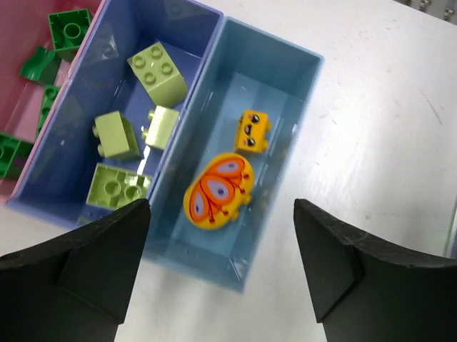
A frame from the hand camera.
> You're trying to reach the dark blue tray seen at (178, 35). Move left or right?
Left.
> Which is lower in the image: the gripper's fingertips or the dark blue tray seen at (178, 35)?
The gripper's fingertips.
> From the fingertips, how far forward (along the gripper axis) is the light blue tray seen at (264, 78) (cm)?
13.9 centimeters.
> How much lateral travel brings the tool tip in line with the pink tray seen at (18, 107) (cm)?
17.2 centimeters left.
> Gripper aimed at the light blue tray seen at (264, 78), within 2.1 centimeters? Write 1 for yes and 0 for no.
0
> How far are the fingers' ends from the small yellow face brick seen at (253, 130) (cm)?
8.9 centimeters.
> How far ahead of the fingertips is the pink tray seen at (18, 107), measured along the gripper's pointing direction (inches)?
4.3 inches.
